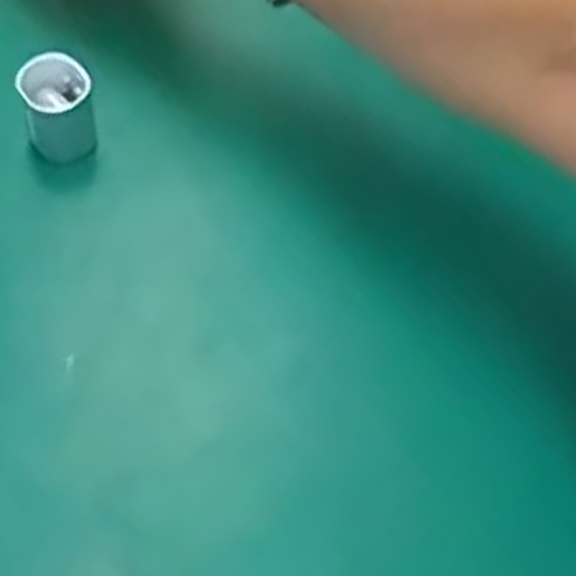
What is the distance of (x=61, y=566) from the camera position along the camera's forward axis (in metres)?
0.416

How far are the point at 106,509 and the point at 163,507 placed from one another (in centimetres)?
2.2

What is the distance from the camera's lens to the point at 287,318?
1.528ft

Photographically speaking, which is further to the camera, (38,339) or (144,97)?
(144,97)

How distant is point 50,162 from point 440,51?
200 mm

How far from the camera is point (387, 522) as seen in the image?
1.413 ft

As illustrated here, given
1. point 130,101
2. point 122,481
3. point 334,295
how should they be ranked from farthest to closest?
point 130,101, point 334,295, point 122,481

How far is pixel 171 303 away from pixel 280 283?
1.78 inches

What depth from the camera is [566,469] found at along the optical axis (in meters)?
0.449

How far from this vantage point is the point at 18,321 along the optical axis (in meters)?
0.454

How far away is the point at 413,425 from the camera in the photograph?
45.3cm

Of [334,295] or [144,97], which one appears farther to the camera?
[144,97]

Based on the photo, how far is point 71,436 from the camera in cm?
43.5

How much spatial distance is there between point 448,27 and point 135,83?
0.658ft

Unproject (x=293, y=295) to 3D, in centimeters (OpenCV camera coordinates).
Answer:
(0.2, 0.3, 47.0)

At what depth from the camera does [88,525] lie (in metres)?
0.423

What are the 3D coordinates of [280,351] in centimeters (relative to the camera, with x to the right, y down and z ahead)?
(-0.3, 2.5, 46.0)

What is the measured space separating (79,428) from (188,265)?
0.082m

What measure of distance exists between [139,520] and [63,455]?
0.128ft

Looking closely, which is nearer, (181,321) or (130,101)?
(181,321)

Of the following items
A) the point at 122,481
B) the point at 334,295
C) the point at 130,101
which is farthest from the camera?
the point at 130,101

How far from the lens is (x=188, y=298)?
1.524 ft

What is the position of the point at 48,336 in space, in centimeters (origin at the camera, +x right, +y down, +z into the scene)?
(-9.4, 1.9, 45.0)
